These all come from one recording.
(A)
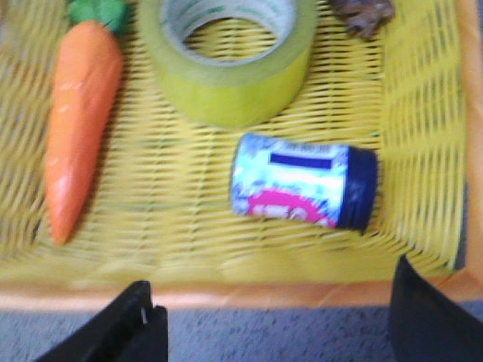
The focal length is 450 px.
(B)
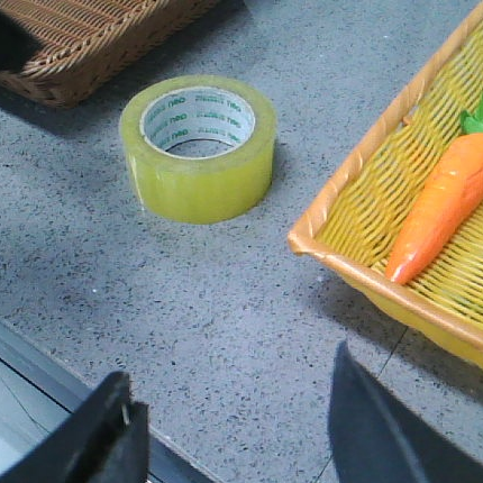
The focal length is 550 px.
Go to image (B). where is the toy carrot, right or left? right
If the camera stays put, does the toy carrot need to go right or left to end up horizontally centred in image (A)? right
